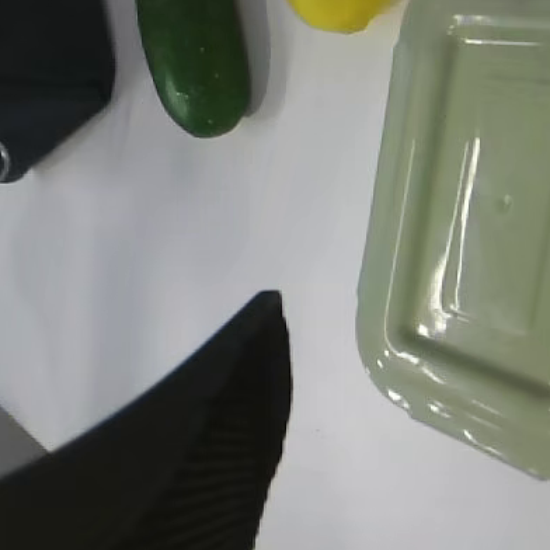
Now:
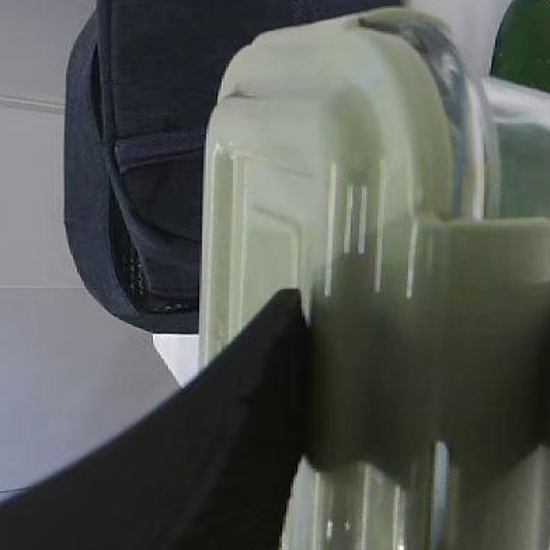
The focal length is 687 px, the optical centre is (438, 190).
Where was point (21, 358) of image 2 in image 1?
out of view
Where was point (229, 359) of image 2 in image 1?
on the gripper
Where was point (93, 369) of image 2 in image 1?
out of view
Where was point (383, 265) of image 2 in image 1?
out of view
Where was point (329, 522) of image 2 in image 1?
out of view
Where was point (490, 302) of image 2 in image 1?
out of view
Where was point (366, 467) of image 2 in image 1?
out of view
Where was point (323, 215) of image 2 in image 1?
out of view
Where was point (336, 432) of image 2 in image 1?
moved
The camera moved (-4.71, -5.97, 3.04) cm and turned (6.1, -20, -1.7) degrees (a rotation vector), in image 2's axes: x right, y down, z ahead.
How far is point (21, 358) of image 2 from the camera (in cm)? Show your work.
Same point in image 1: out of view, so can't triangulate
Estimated depth ≈ 113.2 cm
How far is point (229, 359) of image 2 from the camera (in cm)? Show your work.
Same point in image 1: it moves with the camera, so can't triangulate
Estimated depth ≈ 9.2 cm
